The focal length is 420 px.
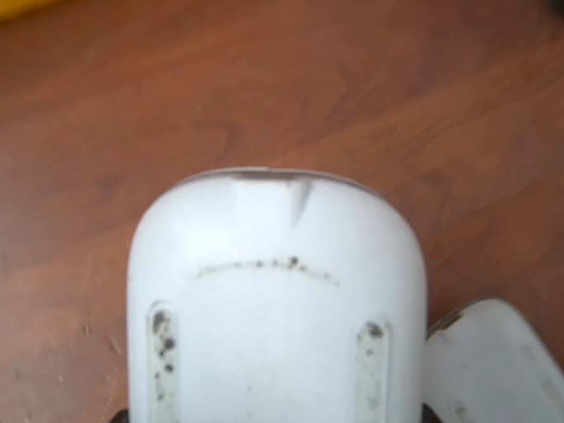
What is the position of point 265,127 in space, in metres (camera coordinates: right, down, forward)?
(-0.008, -0.036, 0.193)

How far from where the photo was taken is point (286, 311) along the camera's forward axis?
0.069m

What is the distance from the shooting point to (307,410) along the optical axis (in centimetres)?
7.0

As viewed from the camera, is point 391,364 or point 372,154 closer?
point 391,364

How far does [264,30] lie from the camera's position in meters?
0.199

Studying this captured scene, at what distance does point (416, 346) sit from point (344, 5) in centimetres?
17.4

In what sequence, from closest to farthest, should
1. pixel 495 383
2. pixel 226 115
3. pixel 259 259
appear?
pixel 259 259 < pixel 495 383 < pixel 226 115

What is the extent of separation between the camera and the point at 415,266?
7.6 centimetres

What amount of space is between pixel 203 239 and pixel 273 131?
12.9 centimetres

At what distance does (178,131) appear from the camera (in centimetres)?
18.9

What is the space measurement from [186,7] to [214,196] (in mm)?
158

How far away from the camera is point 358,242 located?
2.77 inches

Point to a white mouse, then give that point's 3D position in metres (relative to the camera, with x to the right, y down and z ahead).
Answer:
[273, 345], at (-0.002, 0.020, 0.069)

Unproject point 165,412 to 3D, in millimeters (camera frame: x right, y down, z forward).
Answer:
(-20, 31, 72)

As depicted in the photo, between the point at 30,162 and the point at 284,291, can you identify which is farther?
the point at 30,162

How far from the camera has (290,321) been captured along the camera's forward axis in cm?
6.9

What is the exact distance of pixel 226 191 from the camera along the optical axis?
0.071m
